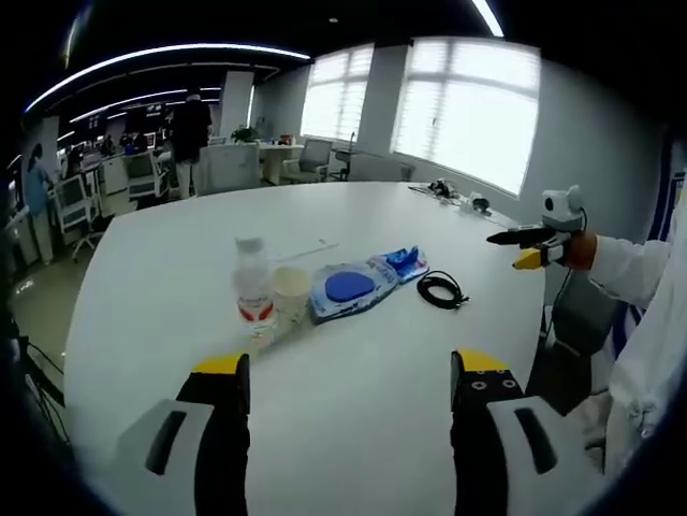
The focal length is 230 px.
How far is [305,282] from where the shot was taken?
0.34 m

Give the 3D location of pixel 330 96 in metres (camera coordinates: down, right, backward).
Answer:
(-2.869, -0.363, -3.330)

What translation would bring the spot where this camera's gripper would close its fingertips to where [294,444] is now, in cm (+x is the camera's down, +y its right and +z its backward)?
(16.7, -6.2, -6.4)

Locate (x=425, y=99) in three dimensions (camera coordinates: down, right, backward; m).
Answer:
(-1.909, 0.920, -2.172)

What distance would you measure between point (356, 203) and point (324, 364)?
30.71 inches

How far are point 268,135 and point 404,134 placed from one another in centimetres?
414.2

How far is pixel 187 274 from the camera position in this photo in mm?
398

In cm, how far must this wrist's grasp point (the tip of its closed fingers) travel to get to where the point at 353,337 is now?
24.5

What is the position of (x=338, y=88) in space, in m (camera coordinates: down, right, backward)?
(-2.898, -0.201, -3.148)

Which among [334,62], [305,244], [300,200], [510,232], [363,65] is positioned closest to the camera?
[510,232]

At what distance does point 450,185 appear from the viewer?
1.58 metres

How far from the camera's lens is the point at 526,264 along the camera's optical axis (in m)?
0.26

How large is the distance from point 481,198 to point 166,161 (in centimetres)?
337.5

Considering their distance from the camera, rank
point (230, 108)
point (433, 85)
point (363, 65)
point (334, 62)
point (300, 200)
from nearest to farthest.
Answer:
point (300, 200) < point (433, 85) < point (363, 65) < point (334, 62) < point (230, 108)

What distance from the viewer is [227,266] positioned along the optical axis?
0.45 metres

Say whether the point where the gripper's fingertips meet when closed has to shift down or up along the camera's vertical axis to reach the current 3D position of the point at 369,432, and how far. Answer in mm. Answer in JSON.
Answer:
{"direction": "down", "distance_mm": 167}

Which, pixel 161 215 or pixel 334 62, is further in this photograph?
pixel 334 62

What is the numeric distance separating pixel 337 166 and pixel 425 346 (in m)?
3.14

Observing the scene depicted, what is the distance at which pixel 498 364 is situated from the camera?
0.08 meters

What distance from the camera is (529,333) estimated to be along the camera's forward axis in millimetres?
393

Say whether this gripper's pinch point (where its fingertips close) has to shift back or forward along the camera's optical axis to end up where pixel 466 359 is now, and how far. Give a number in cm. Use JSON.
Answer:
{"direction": "back", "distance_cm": 3.4}

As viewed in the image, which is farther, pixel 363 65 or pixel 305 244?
pixel 363 65

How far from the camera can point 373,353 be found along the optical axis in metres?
0.33

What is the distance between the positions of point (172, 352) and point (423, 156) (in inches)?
111.74

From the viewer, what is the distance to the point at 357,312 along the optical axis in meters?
0.41

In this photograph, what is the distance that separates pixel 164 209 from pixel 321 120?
3796 millimetres

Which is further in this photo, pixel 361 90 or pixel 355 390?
pixel 361 90
